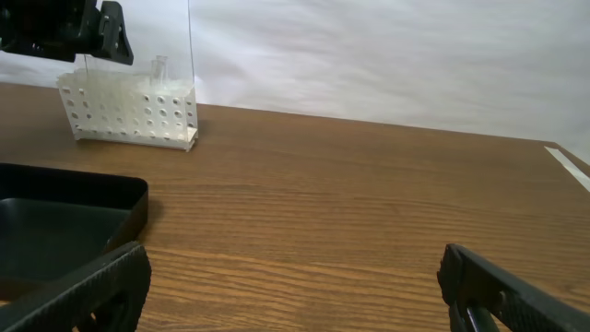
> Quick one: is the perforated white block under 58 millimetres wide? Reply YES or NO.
NO.
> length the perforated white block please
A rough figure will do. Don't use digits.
One hundred ninety-six millimetres.
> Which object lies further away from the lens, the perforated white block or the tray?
The perforated white block.
